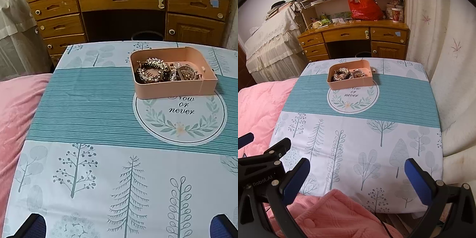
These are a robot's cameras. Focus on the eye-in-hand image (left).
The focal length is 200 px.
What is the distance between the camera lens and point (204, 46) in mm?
533

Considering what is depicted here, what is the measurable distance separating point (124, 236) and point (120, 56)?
0.45 m

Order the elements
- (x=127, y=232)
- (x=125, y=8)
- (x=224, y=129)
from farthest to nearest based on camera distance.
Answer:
(x=125, y=8) → (x=224, y=129) → (x=127, y=232)

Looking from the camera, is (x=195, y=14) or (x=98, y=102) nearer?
(x=98, y=102)

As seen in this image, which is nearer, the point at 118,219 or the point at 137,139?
the point at 118,219

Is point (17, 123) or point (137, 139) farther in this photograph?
point (17, 123)

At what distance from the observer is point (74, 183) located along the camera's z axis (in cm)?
32.7

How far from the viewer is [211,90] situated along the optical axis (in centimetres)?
40.1

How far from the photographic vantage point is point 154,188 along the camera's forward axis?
304mm

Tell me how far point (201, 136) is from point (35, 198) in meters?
0.34

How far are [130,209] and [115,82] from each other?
0.29 m

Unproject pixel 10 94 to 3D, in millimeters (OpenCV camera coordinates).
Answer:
(-435, -119, 703)

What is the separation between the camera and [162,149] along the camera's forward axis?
346 mm

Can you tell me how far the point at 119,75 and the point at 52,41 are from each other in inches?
40.25

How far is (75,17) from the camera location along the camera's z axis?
3.581ft

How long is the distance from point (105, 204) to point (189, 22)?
105.9 cm

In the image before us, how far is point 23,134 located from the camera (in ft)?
1.97

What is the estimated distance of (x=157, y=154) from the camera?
0.34 meters

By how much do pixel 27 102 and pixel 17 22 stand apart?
84.2cm

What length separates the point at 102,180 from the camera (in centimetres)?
32.3

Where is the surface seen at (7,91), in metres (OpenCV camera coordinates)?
(-0.466, -0.140, 0.725)

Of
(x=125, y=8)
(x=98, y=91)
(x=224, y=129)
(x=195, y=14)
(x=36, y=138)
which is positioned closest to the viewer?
(x=224, y=129)

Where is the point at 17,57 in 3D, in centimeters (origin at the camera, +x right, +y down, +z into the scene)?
(-73.9, -49.0, 126.8)
